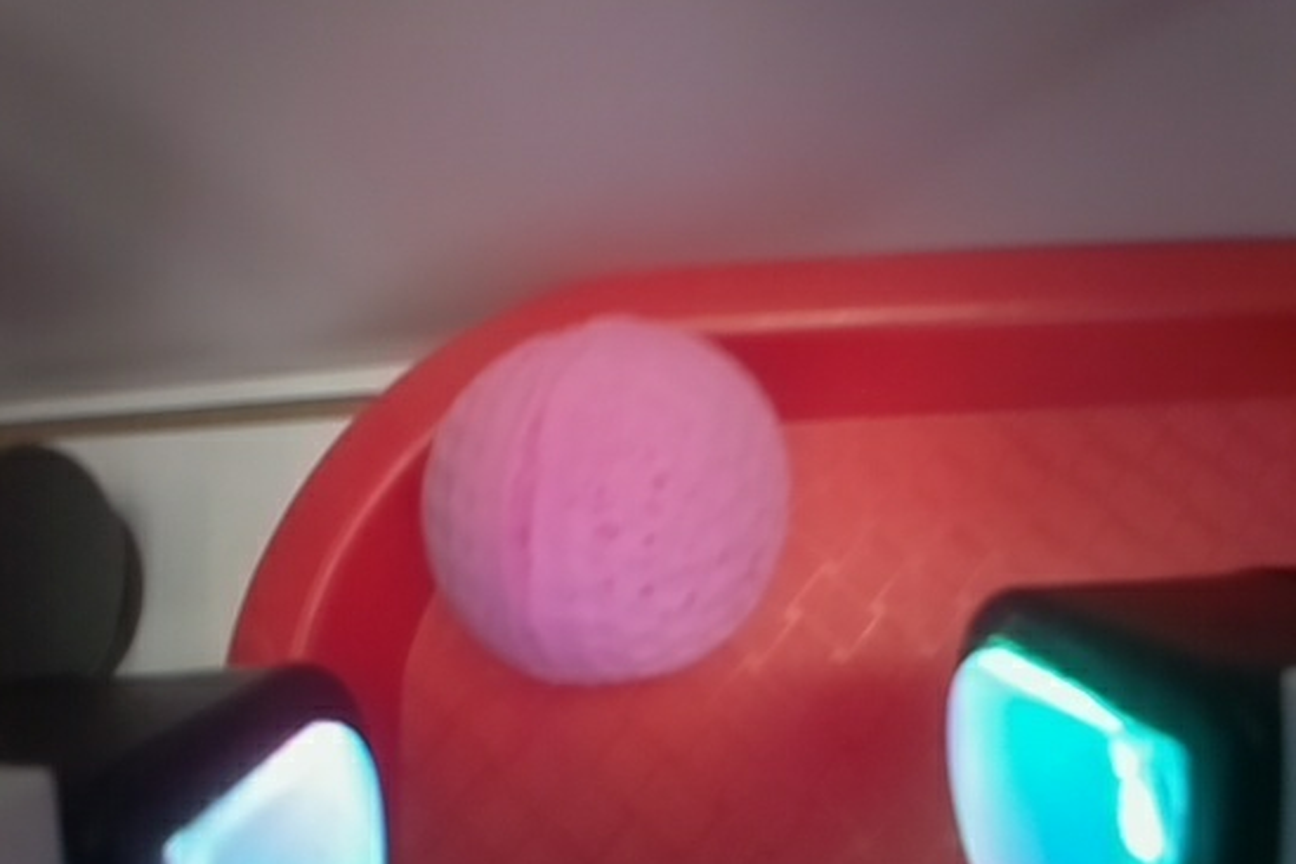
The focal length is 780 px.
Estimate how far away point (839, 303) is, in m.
0.102
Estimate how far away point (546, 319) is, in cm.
10.4
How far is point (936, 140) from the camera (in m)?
0.088
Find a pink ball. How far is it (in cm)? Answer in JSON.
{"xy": [607, 482], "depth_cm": 7.1}
